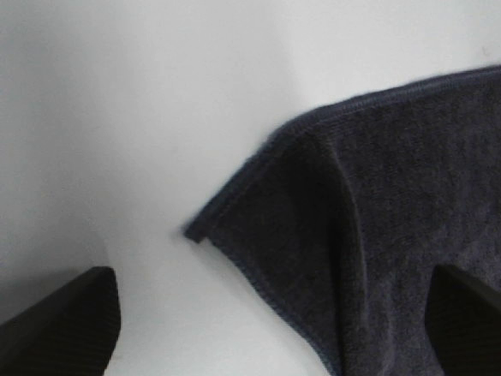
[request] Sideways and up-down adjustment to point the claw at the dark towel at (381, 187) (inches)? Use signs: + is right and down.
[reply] (+1.9, -0.3)
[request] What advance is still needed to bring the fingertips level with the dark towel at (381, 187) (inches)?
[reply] 2.6
